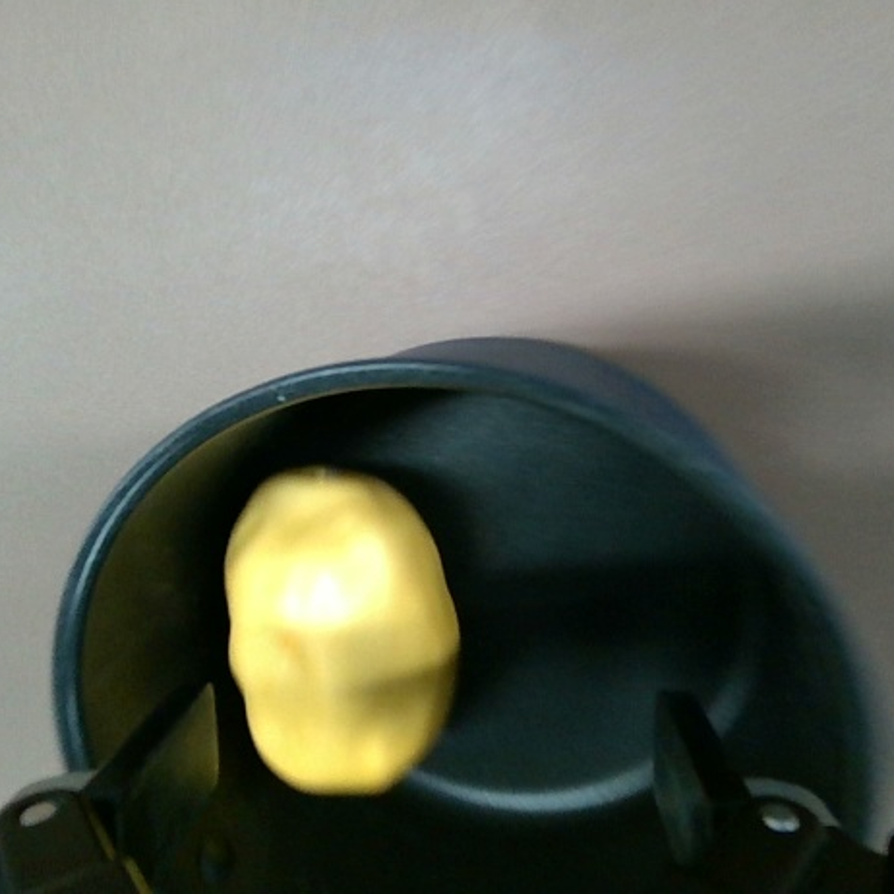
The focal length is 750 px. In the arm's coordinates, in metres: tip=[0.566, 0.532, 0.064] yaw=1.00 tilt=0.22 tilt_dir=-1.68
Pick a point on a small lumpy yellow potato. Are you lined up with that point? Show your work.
Small lumpy yellow potato: at (345, 631)
Spot straight below the gripper: (470, 641)
Offset right in the picture ≈ -0.025 m
Offset up in the picture ≈ 0.011 m
Picture right, in the arm's axes = (cos(yaw), sin(yaw)) = (cos(1.00), sin(1.00)) = (0.540, 0.841)
Picture up, in the arm's axes = (-sin(yaw), cos(yaw)) = (-0.841, 0.540)
Move = offset right × picture right + offset up × picture up = -0.025 × (0.540, 0.841) + 0.011 × (-0.841, 0.540) = (-0.023, -0.015) m
Target = tip + move = (0.566, 0.532) + (-0.023, -0.015) = (0.543, 0.517) m
Length of the move = √((-0.023)² + (-0.015)²) = 0.027 m
Lined up (within 0.02 m)? 0.027 ≥ 0.02, so no
